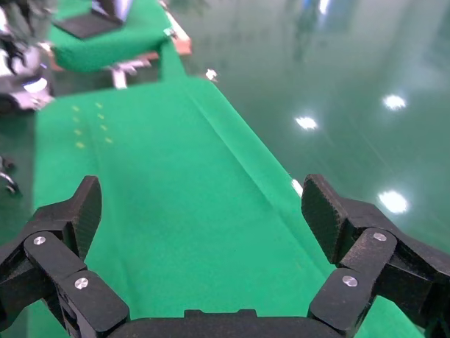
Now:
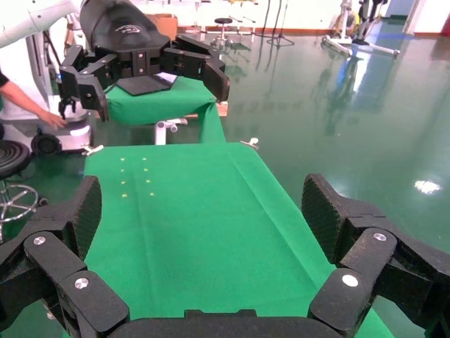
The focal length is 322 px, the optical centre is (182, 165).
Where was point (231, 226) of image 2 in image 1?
[192, 164]
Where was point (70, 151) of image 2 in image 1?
[28, 108]
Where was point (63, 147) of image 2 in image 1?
[21, 105]
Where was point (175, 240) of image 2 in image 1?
[136, 185]
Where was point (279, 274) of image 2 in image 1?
[240, 204]
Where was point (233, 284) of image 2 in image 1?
[196, 220]
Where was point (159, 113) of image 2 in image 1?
[114, 56]
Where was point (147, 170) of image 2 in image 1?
[103, 118]
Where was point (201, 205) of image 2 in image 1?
[161, 146]
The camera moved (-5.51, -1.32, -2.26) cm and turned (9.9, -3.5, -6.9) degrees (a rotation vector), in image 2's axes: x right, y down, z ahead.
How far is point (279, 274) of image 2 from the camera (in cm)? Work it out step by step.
Same point in image 1: (240, 204)
Lens distortion: small
Corrected for the turn = (240, 204) rotated by (-9.9, 3.5, 6.9) degrees = (254, 271)
Parallax in x = 254 − 279 = -25 px
Pixels from centre = 254 − 182 = 72 px
Depth = (focal length × move right − pixels from centre × move ahead) / parallax = (322 × (-5.51) − 72 × (-2.26)) / (-25) = (-1774.22 − (-162.72)) / (-25) = -1611.5 / (-25) = 64.5 cm
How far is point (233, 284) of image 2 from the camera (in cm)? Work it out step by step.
Same point in image 1: (196, 220)
Lens distortion: small
Corrected for the turn = (196, 220) rotated by (-9.9, 3.5, 6.9) degrees = (206, 282)
Parallax in x = 206 − 233 = -27 px
Pixels from centre = 206 − 182 = 24 px
Depth = (focal length × move right − pixels from centre × move ahead) / parallax = (322 × (-5.51) − 24 × (-2.26)) / (-27) = (-1774.22 − (-54.24)) / (-27) = -1719.98 / (-27) = 63.7 cm
